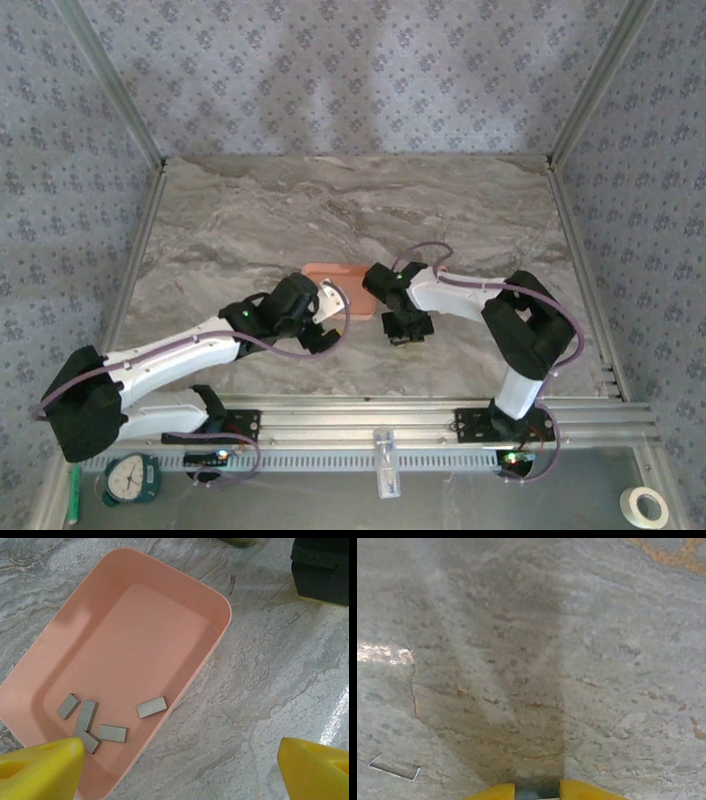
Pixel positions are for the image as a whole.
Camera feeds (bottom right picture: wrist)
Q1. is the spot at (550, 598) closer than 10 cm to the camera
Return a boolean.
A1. True

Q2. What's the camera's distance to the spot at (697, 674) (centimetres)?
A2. 7.8

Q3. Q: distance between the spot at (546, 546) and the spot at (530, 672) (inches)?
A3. 1.1

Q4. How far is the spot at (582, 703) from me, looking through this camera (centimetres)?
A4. 8.0

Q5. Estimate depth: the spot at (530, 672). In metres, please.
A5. 0.075

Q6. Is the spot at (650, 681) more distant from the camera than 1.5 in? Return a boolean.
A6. True

